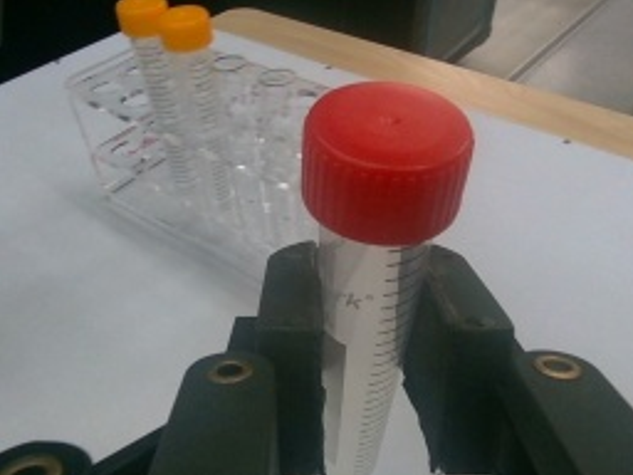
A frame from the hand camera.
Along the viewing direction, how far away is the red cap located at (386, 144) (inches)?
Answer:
2.4 inches
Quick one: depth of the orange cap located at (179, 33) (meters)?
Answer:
0.211 meters
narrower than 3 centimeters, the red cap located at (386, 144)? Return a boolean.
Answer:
true
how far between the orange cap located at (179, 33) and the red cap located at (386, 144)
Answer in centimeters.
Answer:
18.5 centimeters
